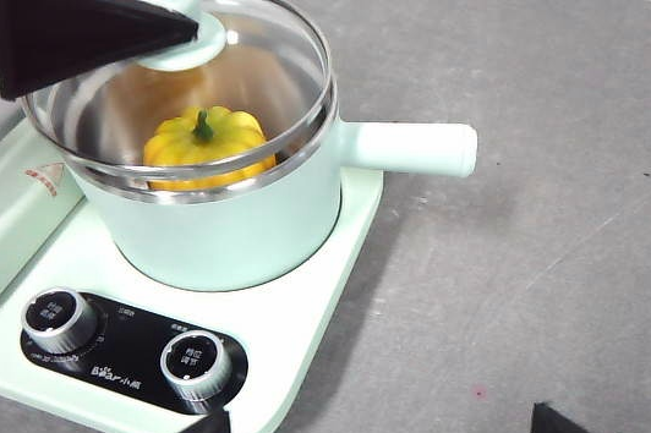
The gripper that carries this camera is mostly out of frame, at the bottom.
1. What planar nudge makes the fingers point straight at the pumpkin at (209,137)? [cm] Return JSON. Positive means right and down.
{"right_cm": -10.4, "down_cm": -3.8}
2. Would a 50 centimetres advance of the TCP along its approach vector fall short of the pumpkin at (209,137)? Return JSON.
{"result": false}
